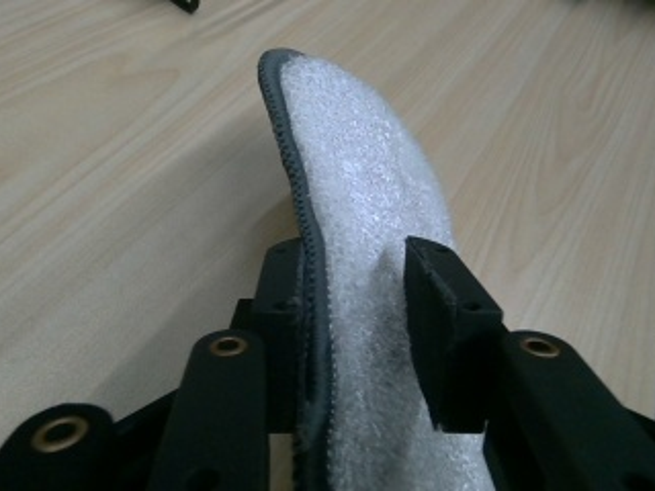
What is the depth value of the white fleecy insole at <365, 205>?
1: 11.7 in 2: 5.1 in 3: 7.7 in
2
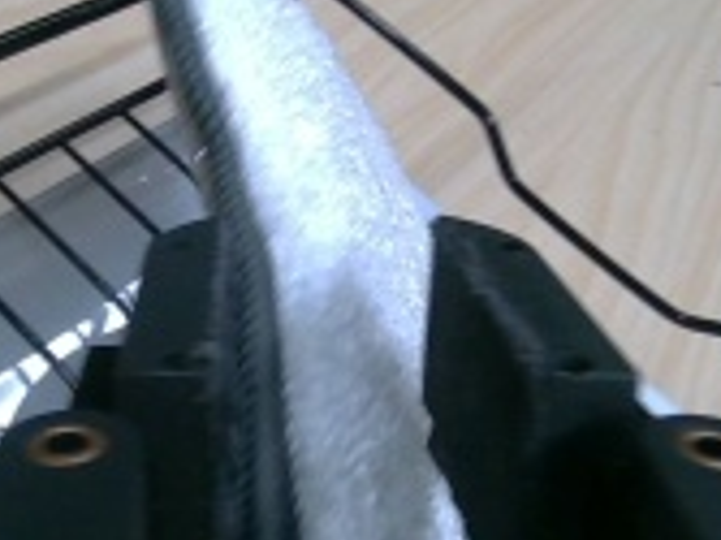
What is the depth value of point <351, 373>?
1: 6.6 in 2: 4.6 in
2
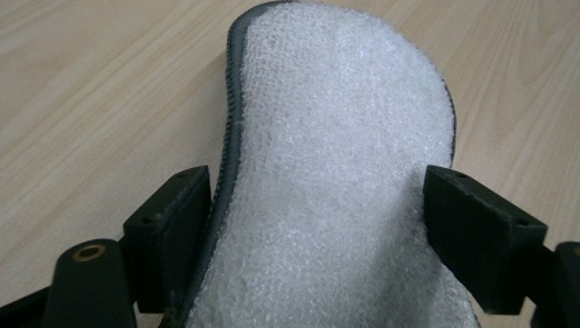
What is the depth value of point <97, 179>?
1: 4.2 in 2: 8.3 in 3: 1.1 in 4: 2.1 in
1
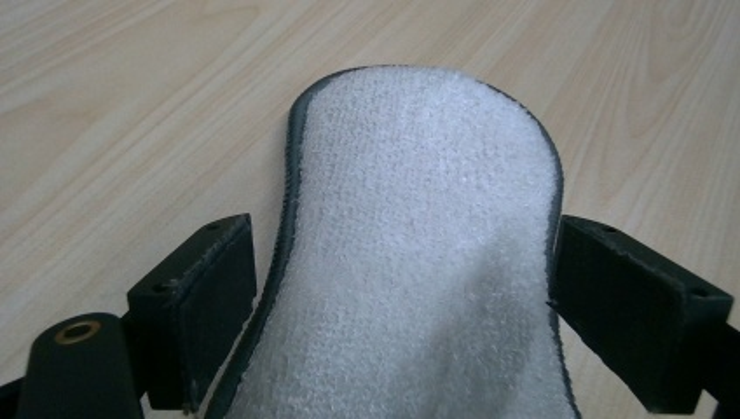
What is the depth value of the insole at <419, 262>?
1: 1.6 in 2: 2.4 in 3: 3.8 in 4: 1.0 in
3
